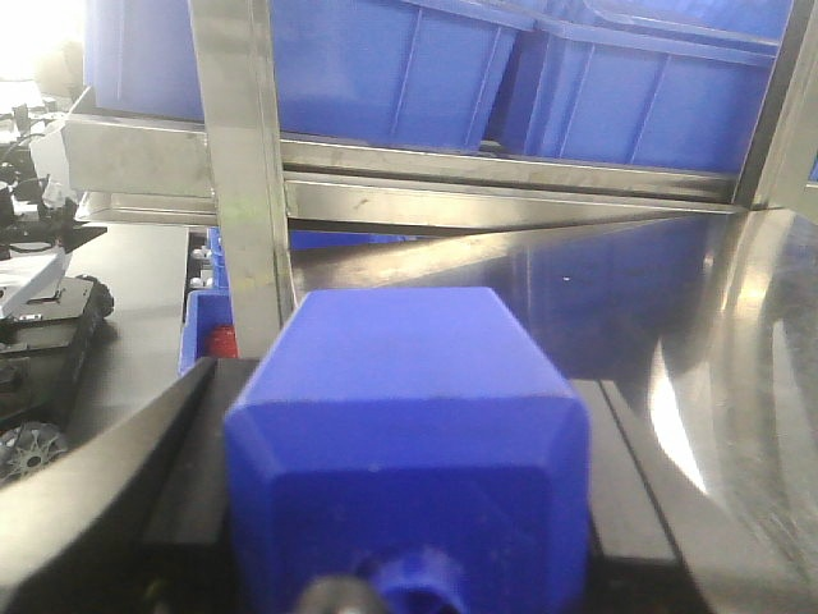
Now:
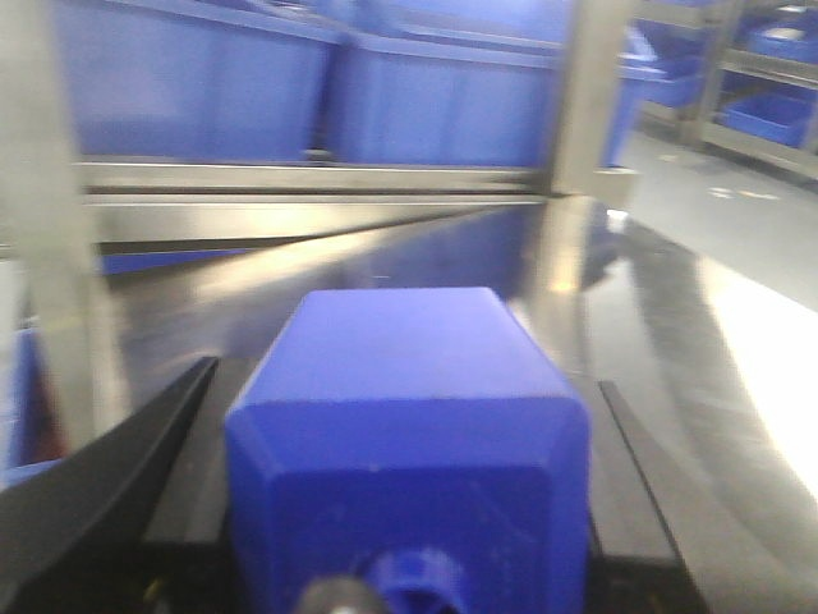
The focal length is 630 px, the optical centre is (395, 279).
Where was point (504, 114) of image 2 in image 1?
[702, 113]
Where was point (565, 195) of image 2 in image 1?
[765, 207]
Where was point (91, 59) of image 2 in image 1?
[296, 42]
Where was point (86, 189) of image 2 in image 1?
[281, 166]
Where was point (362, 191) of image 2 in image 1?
[538, 186]
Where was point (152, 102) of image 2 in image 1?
[345, 86]
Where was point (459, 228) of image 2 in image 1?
[640, 233]
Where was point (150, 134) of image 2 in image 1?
[339, 117]
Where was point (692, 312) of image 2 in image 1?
out of view
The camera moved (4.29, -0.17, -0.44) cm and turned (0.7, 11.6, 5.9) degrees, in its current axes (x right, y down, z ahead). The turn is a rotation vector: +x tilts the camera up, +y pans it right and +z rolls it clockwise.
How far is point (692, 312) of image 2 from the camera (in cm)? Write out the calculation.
Match in image 1: out of view, so can't triangulate
Depth by eye ≈ 59.7 cm
